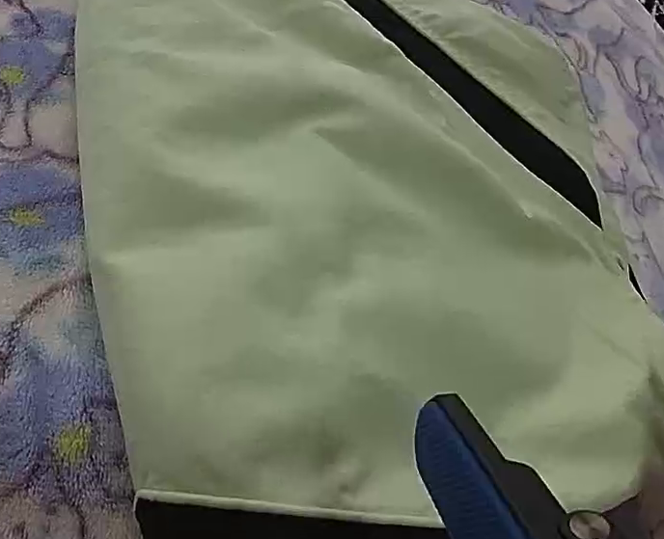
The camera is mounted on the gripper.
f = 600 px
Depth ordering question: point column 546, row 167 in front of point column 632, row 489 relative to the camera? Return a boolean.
false
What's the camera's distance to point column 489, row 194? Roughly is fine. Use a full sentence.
Looking through the camera, point column 489, row 194 is about 26 centimetres away.
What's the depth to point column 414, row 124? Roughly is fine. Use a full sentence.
Point column 414, row 124 lies at roughly 25 centimetres from the camera.
